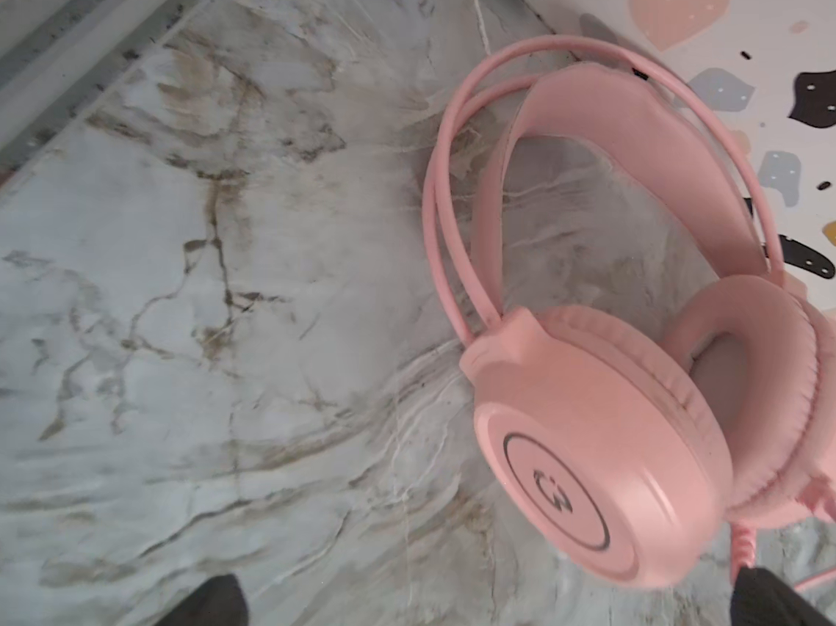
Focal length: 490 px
**Question:** In which lateral direction, left or right, does the pink headset sit relative to the gripper?
**Answer:** right

**Question:** How far does the TCP still need to travel forward to reach the level of the pink headset in cm? Just the number.
**Answer:** 5.5

